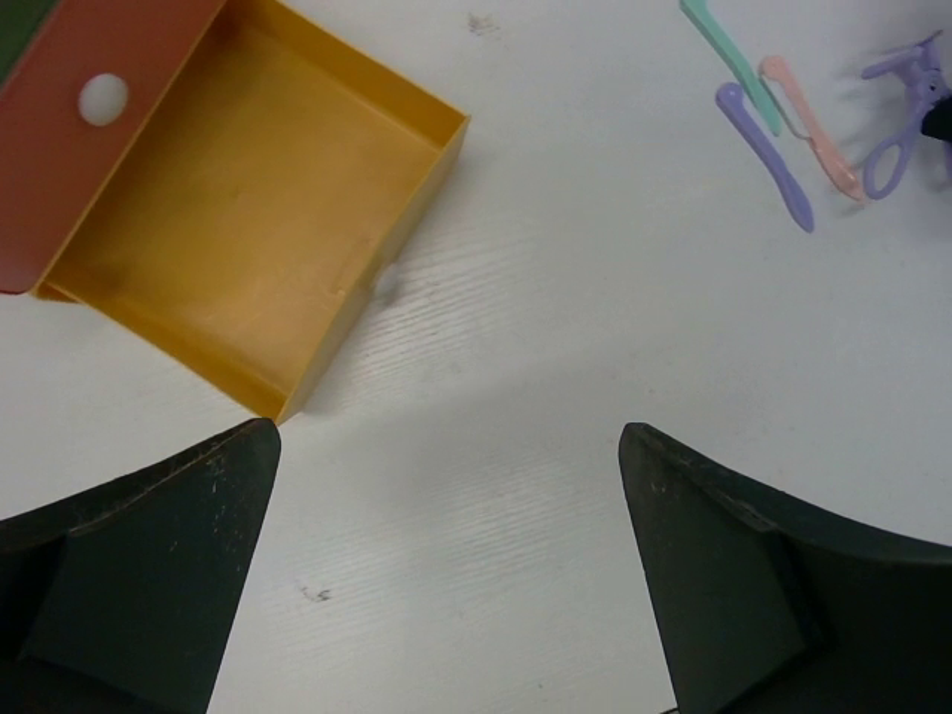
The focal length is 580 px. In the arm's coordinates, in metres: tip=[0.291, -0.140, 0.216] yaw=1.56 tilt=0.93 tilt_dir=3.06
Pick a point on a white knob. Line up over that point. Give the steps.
White knob: pixel (104, 97)
Spot straight below the gripper: (432, 408)
Error right in the picture ≈ -0.132 m
Error up in the picture ≈ 0.126 m
Picture right, in the arm's axes = (cos(yaw), sin(yaw)) = (cos(1.56), sin(1.56)) = (0.011, 1.000)
Picture up, in the arm's axes = (-sin(yaw), cos(yaw)) = (-1.000, 0.011)
Move = error right * picture right + error up * picture up = -0.132 * (0.011, 1.000) + 0.126 * (-1.000, 0.011) = (-0.127, -0.131) m
Goal = tip + move = (0.291, -0.140) + (-0.127, -0.131) = (0.164, -0.271) m
Length of the move = sqrt((-0.127)^2 + (-0.131)^2) = 0.182 m
Lined up before moving (within 0.02 m)? 0.182 >= 0.02, so no
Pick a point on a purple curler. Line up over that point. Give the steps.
Purple curler: pixel (729, 97)
Spot straight below the gripper: (432, 408)
Error right in the picture ≈ 0.180 m
Error up in the picture ≈ 0.191 m
Picture right, in the arm's axes = (cos(yaw), sin(yaw)) = (cos(1.56), sin(1.56)) = (0.011, 1.000)
Picture up, in the arm's axes = (-sin(yaw), cos(yaw)) = (-1.000, 0.011)
Move = error right * picture right + error up * picture up = 0.180 * (0.011, 1.000) + 0.191 * (-1.000, 0.011) = (-0.189, 0.182) m
Goal = tip + move = (0.291, -0.140) + (-0.189, 0.182) = (0.102, 0.042) m
Length of the move = sqrt((-0.189)^2 + 0.182^2) = 0.262 m
Lined up before moving (within 0.02 m)? 0.262 >= 0.02, so no
